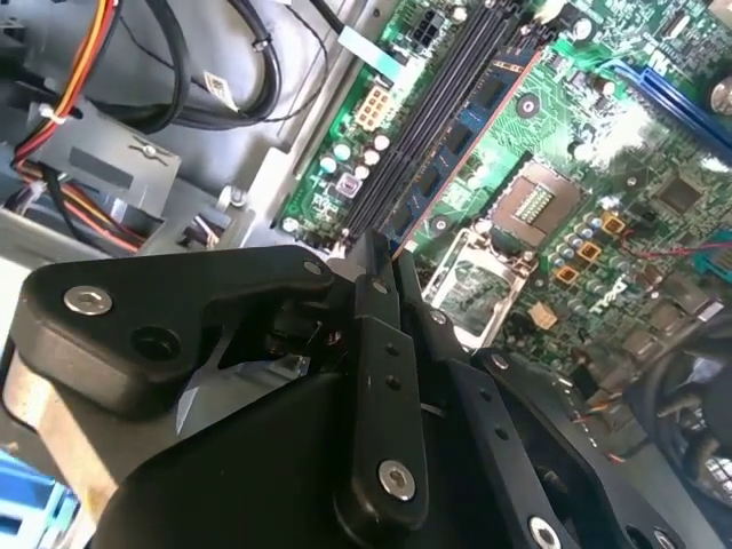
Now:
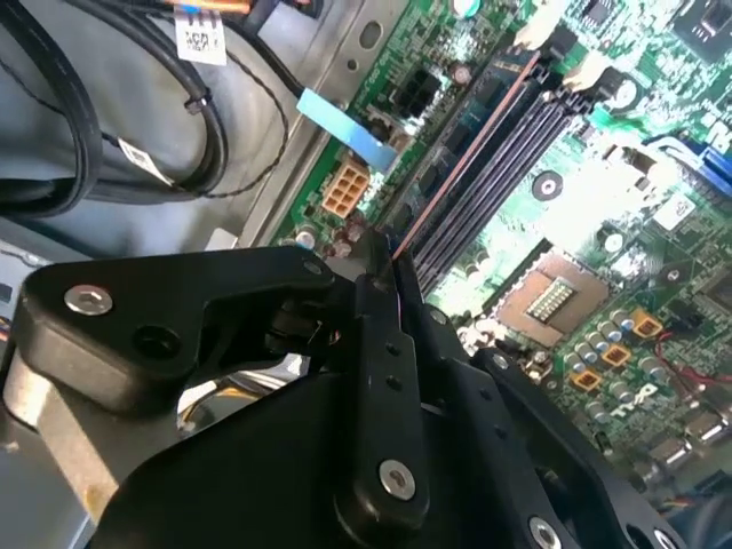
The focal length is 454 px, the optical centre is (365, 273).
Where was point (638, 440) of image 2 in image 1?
[614, 336]
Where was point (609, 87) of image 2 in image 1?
[567, 18]
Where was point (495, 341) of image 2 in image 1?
[491, 241]
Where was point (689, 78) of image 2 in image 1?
[631, 15]
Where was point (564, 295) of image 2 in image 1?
[545, 200]
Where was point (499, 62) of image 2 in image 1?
[487, 4]
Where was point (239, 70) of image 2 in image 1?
[293, 16]
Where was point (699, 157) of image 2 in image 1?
[641, 75]
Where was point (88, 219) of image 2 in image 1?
[169, 143]
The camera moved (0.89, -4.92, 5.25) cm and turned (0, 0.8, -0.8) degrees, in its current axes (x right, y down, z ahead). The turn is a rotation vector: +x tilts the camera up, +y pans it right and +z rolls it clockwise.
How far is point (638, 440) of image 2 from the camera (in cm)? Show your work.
Match in image 1: (614, 336)
Lens distortion: small
With the camera's turn undone = (614, 336) rotated by (0, -0.8, 0.8) degrees = (605, 339)
Parallax in y = 339 − 440 = -101 px
Pixels from centre = 339 − 273 = 66 px
Depth = (focal length × move down − pixels from centre × move ahead) / parallax = (454 × (-4.92) − 66 × 5.25) / (-101) = (-2233.68 − 346.5) / (-101) = -2580.18 / (-101) = 25.5 cm
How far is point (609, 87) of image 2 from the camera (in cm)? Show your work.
Match in image 1: (567, 18)
Lens distortion: small
With the camera's turn undone = (567, 18) rotated by (0, -0.8, 0.8) degrees = (563, 22)
Parallax in y = 22 − 87 = -65 px
Pixels from centre = 22 − 273 = -251 px
Depth = (focal length × move down − pixels from centre × move ahead) / parallax = (454 × (-4.92) − (-251) × 5.25) / (-65) = (-2233.68 − (-1317.75)) / (-65) = -915.93 / (-65) = 14.1 cm
